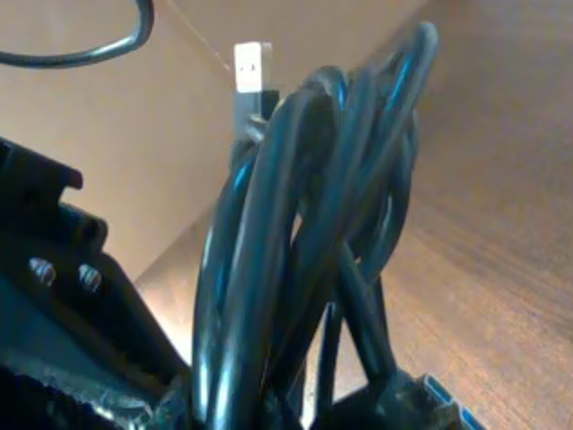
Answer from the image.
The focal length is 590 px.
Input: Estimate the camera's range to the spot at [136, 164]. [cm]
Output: Roughly 93.6 cm from the viewpoint.
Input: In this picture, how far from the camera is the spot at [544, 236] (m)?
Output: The camera is 0.504 m from the spot at [544, 236].
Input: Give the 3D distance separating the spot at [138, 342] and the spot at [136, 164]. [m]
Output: Estimated: 0.821 m.
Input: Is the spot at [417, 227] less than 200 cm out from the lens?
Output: yes
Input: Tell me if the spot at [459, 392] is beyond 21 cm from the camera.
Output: yes
